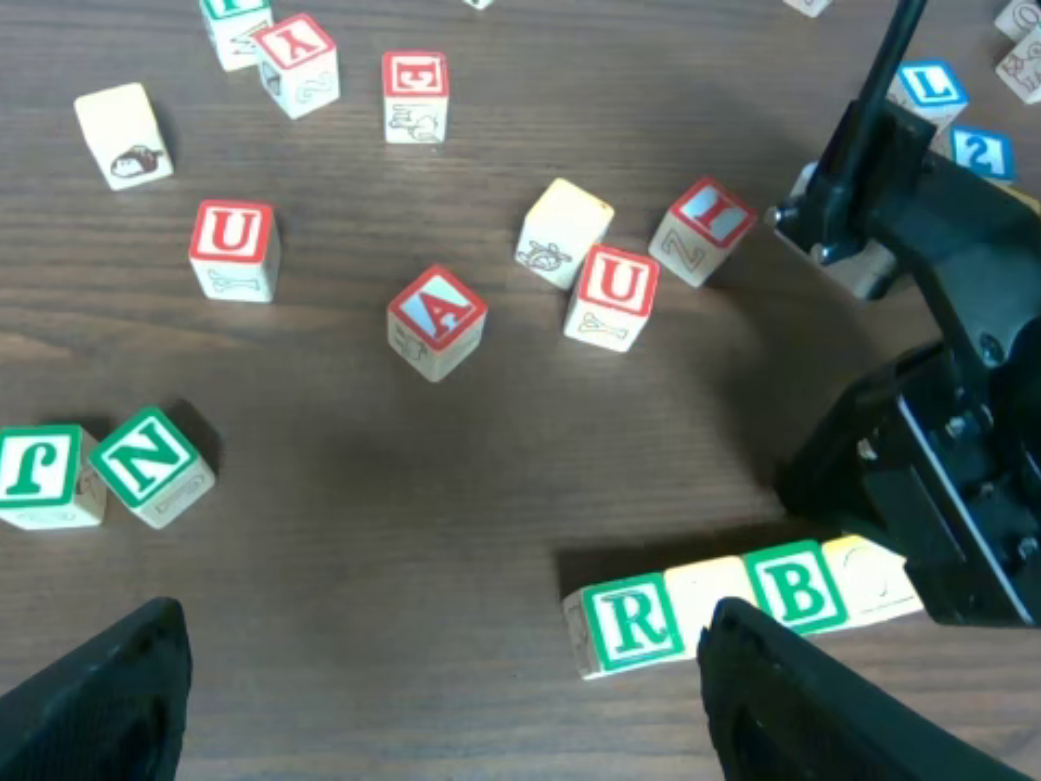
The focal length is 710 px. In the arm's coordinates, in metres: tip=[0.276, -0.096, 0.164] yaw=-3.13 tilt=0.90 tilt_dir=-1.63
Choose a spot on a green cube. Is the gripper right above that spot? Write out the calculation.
Green cube: at (48, 495)
Going straight down, the gripper lands at: (394, 694)
Gap right in the picture ~ -0.121 m
Gap up in the picture ~ 0.060 m
Picture right, in the arm's axes = (cos(yaw), sin(yaw)) = (cos(-3.13), sin(-3.13)) = (-1.000, -0.012)
Picture up, in the arm's axes = (-sin(yaw), cos(yaw)) = (0.012, -1.000)
Move = gap right * picture right + gap up * picture up = -0.121 * (-1.000, -0.012) + 0.060 * (0.012, -1.000) = (0.122, -0.059) m
New position = tip + move = (0.276, -0.096) + (0.122, -0.059) = (0.398, -0.155) m
Length of the move = sqrt(0.122**2 + (-0.059)**2) = 0.136 m
Lined up (within 0.02 m)? 0.136 >= 0.02, so no
